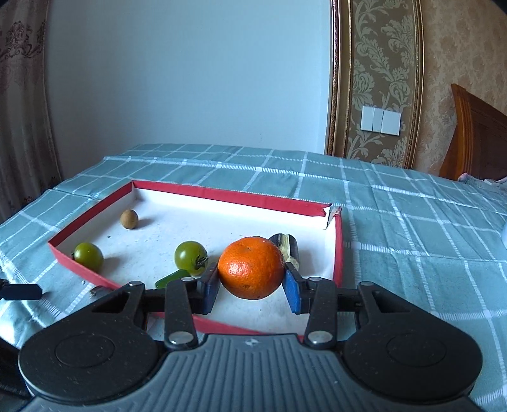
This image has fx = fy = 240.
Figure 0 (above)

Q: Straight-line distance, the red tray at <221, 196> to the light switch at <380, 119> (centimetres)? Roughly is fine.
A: 72cm.
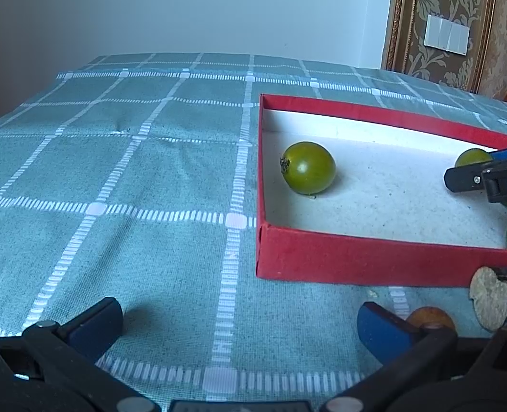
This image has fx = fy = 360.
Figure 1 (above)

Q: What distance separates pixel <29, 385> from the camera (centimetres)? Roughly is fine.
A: 6cm.
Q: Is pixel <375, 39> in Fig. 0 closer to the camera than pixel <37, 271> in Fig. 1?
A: No.
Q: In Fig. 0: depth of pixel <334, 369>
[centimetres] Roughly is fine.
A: 4cm.
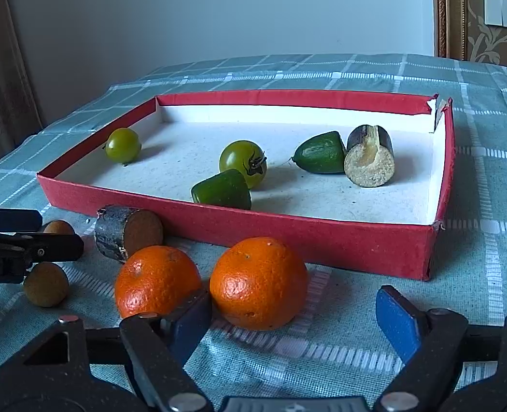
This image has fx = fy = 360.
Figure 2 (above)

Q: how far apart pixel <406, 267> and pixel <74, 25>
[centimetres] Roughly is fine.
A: 113cm.
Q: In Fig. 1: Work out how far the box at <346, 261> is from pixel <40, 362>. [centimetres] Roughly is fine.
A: 13cm.
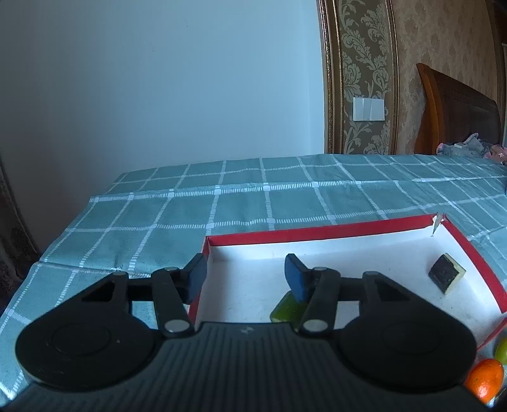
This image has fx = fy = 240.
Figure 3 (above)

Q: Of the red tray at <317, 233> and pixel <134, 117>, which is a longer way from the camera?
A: Pixel <134, 117>.
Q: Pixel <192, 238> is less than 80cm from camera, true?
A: Yes.
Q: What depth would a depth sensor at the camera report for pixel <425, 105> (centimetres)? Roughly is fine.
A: 84cm.
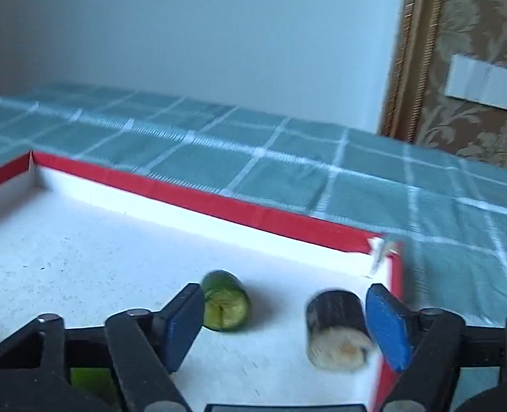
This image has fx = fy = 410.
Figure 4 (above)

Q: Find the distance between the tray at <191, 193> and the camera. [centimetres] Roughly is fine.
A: 30cm.
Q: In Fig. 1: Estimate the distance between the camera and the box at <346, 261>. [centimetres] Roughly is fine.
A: 16cm.
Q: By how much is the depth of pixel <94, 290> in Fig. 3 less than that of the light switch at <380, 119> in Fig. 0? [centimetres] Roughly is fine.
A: 66cm.
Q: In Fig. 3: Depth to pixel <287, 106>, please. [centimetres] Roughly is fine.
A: 77cm.
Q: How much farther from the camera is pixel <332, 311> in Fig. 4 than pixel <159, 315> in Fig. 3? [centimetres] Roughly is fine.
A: 14cm.
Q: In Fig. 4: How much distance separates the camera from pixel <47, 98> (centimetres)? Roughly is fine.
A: 60cm.
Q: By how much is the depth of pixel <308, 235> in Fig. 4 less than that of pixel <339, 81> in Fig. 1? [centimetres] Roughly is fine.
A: 22cm.
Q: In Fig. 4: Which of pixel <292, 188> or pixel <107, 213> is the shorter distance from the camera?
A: Pixel <107, 213>.
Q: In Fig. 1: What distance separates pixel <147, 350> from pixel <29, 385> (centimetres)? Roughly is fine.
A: 9cm.
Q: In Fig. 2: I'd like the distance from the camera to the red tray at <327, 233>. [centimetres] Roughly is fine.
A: 17cm.
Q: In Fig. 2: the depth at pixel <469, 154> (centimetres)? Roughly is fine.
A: 26cm.
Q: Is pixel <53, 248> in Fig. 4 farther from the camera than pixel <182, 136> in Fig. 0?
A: No.
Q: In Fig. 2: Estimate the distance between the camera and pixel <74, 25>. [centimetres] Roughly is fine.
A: 91cm.
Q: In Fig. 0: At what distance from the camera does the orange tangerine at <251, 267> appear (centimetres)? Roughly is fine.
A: 12cm.
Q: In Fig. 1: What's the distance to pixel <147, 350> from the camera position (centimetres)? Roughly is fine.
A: 14cm.
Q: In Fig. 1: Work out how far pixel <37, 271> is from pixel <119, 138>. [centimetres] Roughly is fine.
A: 16cm.
